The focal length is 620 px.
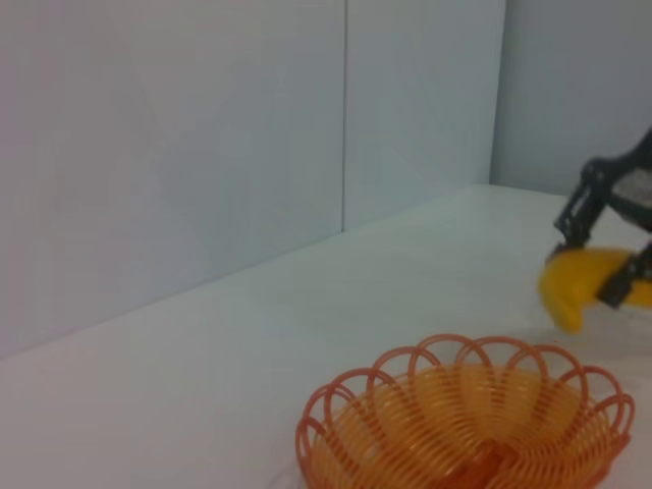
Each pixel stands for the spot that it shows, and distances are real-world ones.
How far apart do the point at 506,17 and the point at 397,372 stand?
610mm

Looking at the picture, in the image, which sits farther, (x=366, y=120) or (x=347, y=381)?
(x=366, y=120)

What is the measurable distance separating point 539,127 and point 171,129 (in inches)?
21.91

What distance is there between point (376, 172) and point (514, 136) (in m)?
0.284

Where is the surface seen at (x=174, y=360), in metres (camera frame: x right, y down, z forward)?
(-0.100, 0.078, 0.431)

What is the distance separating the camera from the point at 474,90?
81.3 centimetres

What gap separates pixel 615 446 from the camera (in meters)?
0.262

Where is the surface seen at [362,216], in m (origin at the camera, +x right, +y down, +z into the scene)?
(0.048, -0.035, 0.692)

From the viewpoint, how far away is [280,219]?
59.4cm

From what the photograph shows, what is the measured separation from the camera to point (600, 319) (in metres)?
0.478

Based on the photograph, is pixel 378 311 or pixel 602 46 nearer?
pixel 378 311

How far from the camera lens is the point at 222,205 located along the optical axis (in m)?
0.534

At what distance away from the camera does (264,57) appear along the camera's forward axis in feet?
1.736

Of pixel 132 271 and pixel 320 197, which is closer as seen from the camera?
pixel 132 271

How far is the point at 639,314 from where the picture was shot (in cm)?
48.4

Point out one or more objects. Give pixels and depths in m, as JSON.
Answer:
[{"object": "pale wall", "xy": [254, 132], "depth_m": 0.540}]

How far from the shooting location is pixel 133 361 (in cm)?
43.0

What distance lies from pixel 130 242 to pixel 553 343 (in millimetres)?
319
